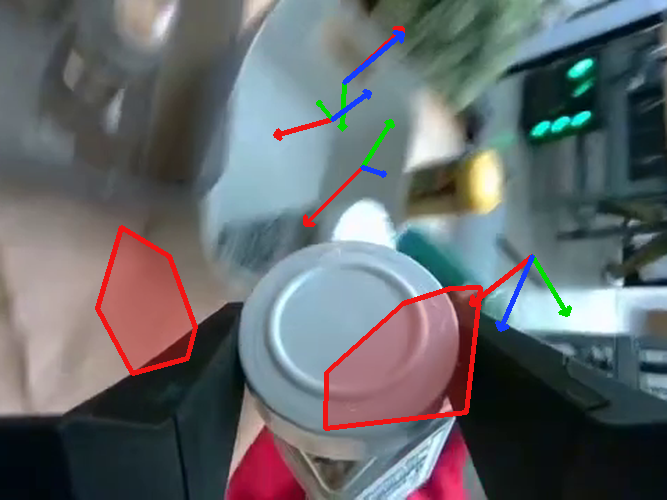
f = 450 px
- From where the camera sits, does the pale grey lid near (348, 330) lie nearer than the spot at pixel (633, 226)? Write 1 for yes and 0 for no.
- 1
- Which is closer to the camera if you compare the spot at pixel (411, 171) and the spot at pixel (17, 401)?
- the spot at pixel (17, 401)
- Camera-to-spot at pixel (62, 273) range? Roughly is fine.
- 9 inches
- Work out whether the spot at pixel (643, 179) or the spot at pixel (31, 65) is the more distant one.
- the spot at pixel (643, 179)
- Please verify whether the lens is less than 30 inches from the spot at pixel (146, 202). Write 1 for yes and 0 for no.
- 1
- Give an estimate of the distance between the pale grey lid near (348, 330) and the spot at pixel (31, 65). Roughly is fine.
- 9 inches
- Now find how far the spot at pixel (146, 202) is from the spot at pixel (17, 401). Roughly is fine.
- 5 inches
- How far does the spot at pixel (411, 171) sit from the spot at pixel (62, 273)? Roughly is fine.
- 11 inches
